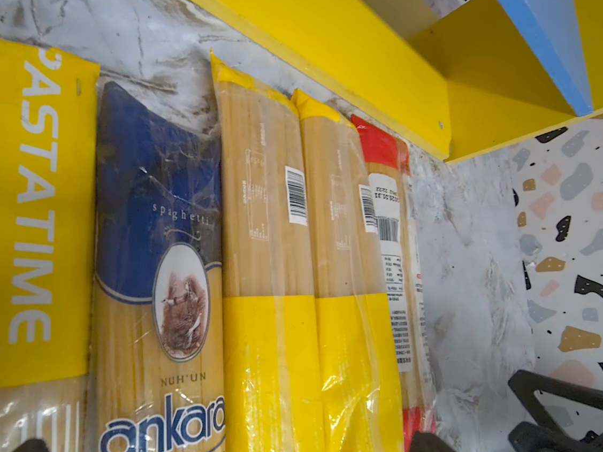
**Question:** Please identify which of pixel x=523, y=76 and pixel x=73, y=232 is nearest the camera.
**Answer:** pixel x=73, y=232

**Question:** Please identify which of pixel x=602, y=383 and pixel x=366, y=46 is nearest the camera.
**Answer:** pixel x=366, y=46

**Question:** Please identify which of pixel x=228, y=242 and pixel x=181, y=6 is nearest the camera.
**Answer:** pixel x=228, y=242

